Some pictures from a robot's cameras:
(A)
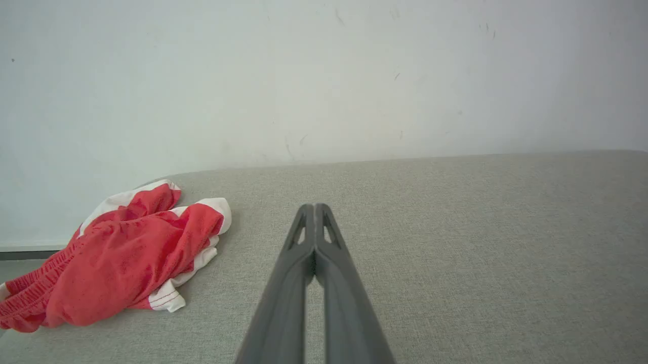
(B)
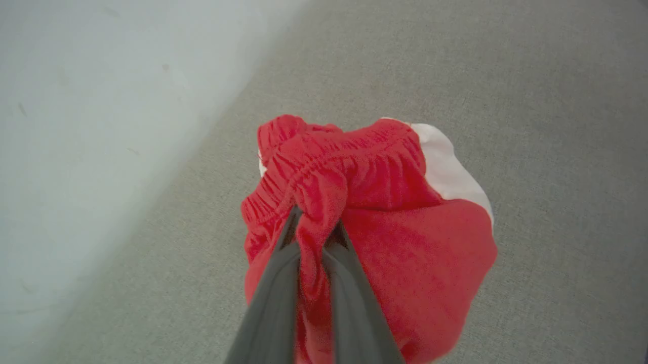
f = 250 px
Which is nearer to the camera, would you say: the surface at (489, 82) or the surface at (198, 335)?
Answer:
the surface at (198, 335)
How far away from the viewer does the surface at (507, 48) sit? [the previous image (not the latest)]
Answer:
46.9 centimetres
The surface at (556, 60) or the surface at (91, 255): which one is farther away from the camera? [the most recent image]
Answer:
the surface at (91, 255)
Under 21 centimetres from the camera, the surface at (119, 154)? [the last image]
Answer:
no
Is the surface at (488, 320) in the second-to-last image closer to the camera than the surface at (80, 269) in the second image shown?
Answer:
yes
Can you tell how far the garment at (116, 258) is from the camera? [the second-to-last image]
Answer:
21.3 centimetres
